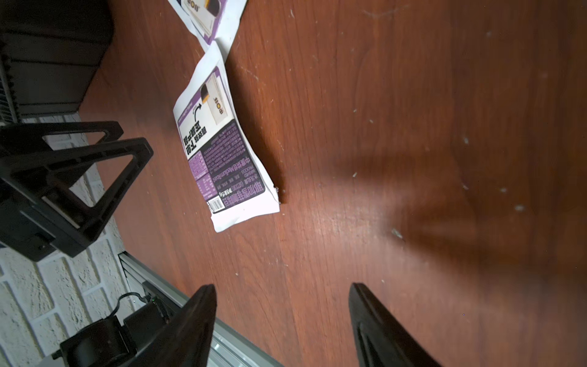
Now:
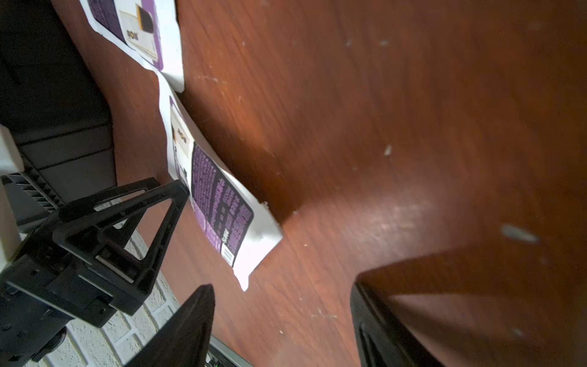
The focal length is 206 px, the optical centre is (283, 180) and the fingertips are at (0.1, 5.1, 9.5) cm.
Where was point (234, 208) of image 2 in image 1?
[249, 180]
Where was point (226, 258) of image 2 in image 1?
[211, 206]
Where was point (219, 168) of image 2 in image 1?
[248, 149]
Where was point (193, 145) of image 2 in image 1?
[230, 121]
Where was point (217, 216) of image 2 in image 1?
[226, 177]
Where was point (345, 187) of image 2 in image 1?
[324, 186]
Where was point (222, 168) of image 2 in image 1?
[250, 150]
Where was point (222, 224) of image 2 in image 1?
[228, 184]
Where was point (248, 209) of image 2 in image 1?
[262, 186]
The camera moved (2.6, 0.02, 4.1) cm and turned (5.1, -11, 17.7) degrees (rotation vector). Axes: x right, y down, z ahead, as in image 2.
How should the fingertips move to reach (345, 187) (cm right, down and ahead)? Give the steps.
Match in image 1: (324, 186)
Lens distortion: small
Corrected for the turn = (324, 186) rotated by (-5.1, 11, -17.7) degrees = (370, 185)
Shift in x = 370 − 345 = 25 px
Pixels from centre = 370 − 283 = 87 px
Depth = (focal length × move right − pixels from centre × move ahead) / shift = (206 × 2.6 − 87 × 4.1) / 25 = (535.6 − 356.7) / 25 = 178.9 / 25 = 7.2 cm
Right of the camera = (x − centre x) × depth / focal length = (345 − 283) × 7.2 / 206 = 2.2 cm
Down from the camera = (y − centre y) × depth / focal length = (187 − 180) × 7.2 / 206 = 0.2 cm
Offset = (right, down, depth) − fingertips = (2.2, 0.2, 7.2) − (0.1, 5.1, 9.5) = (2.1, -4.9, -2.3) cm
Between the fingers? no
